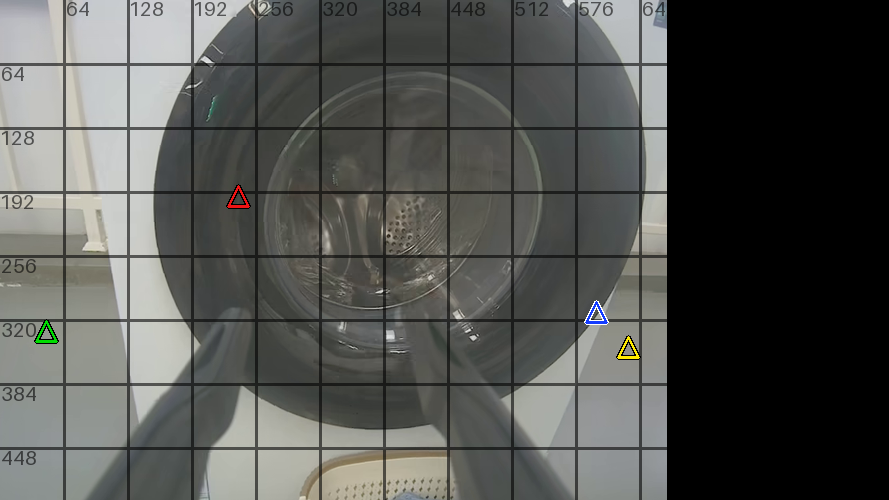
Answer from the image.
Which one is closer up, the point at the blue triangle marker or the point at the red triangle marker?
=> the point at the red triangle marker
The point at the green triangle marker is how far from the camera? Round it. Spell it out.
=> ninety-seven centimetres
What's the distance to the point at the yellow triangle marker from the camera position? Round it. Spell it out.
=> one hundred eight centimetres
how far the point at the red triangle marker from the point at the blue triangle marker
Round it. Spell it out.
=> forty-one centimetres
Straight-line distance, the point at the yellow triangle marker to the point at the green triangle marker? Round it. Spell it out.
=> one hundred fifty-six centimetres
